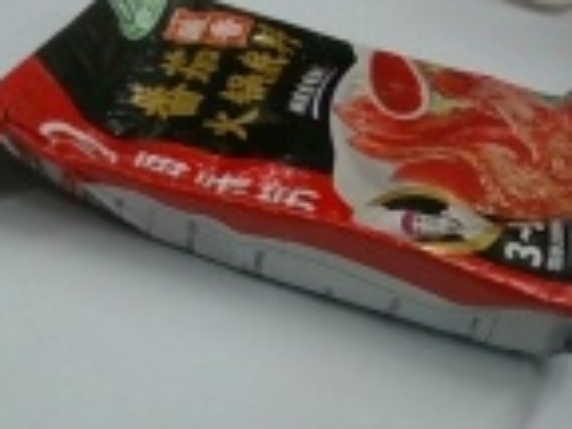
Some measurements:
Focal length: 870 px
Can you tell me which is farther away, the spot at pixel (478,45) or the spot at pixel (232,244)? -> spot at pixel (478,45)
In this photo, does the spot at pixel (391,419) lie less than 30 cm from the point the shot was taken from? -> Yes
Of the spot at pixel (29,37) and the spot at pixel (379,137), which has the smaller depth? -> spot at pixel (379,137)
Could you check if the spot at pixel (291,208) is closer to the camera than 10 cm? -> No
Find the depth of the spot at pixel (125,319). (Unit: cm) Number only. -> 23.0
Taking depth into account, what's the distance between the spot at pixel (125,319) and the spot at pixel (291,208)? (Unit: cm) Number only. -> 5.4
